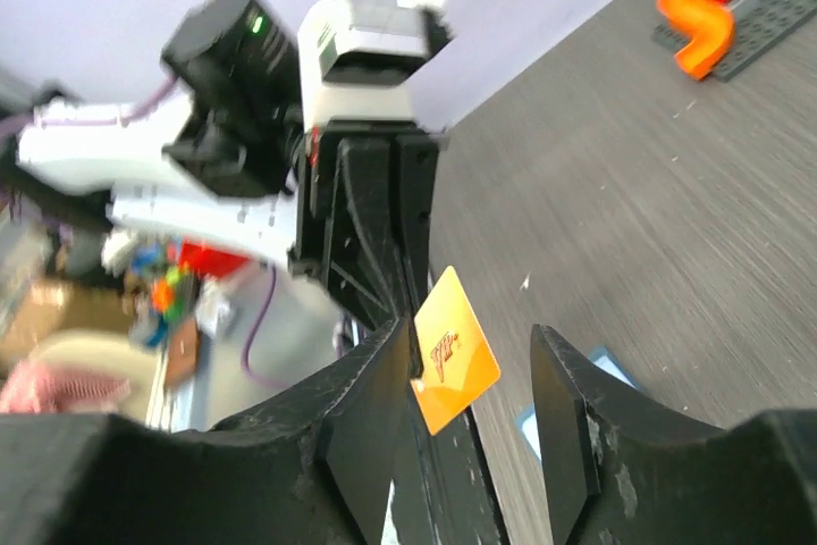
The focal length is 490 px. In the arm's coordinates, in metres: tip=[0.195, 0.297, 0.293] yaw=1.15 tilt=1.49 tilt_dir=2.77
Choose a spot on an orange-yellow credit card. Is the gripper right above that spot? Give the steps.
Orange-yellow credit card: at (463, 374)
Where the gripper would land: (672, 487)
Offset right in the image ~ -0.037 m
Offset up in the image ~ 0.015 m
Image right, in the arm's axes = (cos(yaw), sin(yaw)) = (cos(1.15), sin(1.15)) = (0.408, 0.913)
Image up, in the arm's axes = (-sin(yaw), cos(yaw)) = (-0.913, 0.408)
Move = offset right * image right + offset up * image up = -0.037 * (0.408, 0.913) + 0.015 * (-0.913, 0.408) = (-0.029, -0.028) m
New position = tip + move = (0.195, 0.297) + (-0.029, -0.028) = (0.166, 0.269) m
Length of the move = sqrt((-0.029)**2 + (-0.028)**2) = 0.040 m
Lined up (within 0.02 m)? 0.040 >= 0.02, so no
